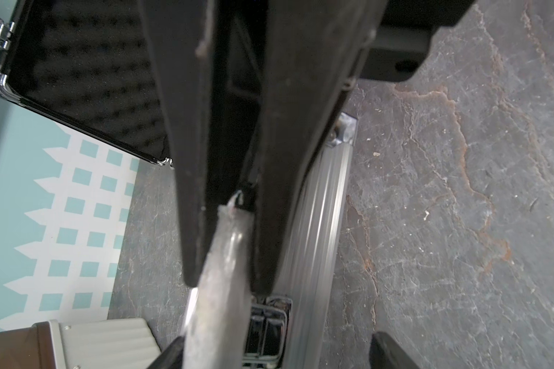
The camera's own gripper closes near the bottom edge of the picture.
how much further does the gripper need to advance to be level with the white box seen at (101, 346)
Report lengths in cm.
The gripper's remaining advance to be level with the white box seen at (101, 346) is 15.1 centimetres.
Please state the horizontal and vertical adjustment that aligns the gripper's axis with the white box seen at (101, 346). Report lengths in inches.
The alignment correction needed for the white box seen at (101, 346) in the tool frame is 9.4 inches left and 8.3 inches down.
